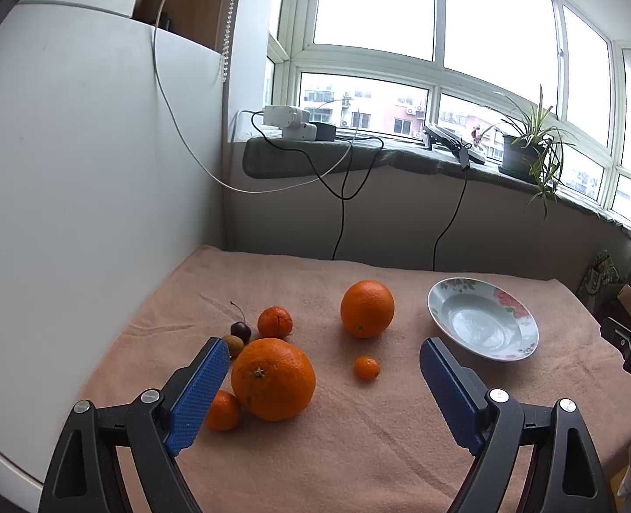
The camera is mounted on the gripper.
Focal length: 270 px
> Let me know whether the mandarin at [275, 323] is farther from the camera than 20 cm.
Yes.
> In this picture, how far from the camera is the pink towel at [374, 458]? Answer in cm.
17.5 cm.
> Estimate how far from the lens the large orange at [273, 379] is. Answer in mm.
194 mm.
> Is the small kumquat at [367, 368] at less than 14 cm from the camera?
No.
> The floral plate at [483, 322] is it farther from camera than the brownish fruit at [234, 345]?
Yes.
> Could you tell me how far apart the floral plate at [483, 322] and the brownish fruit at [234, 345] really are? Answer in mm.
339 mm.
